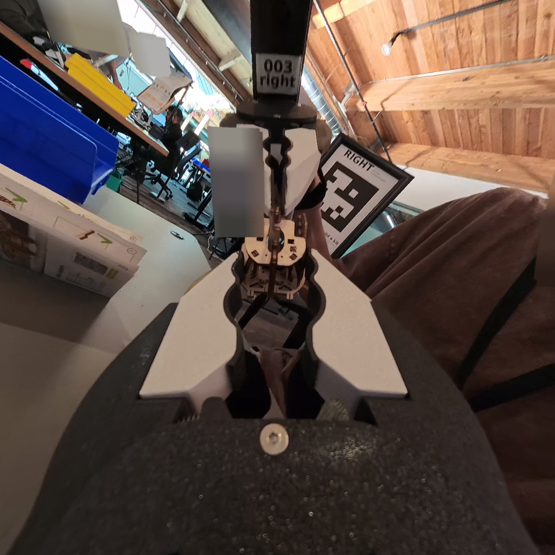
Which one is farther, camera-wise: the spot at pixel (132, 310) or the spot at pixel (15, 455)?
Answer:
Farther: the spot at pixel (132, 310)
How far away does the wooden assembly @ (274, 261) sit from the point where this was shot? Report lengths in centimetres.
Answer:
12 cm from the camera.
What depth would a depth sensor at the camera report for the spot at pixel (81, 98)? Report lengths in centimetres.
Answer:
That's 120 cm.
how far the spot at pixel (81, 98) from the wooden assembly @ (274, 261)
Report lengths in centimetres.
Answer:
About 174 cm, straight-line.
Which is the closer of the two, the spot at pixel (359, 0) or the spot at pixel (158, 94)?
Answer:
The spot at pixel (158, 94), by the look of it.
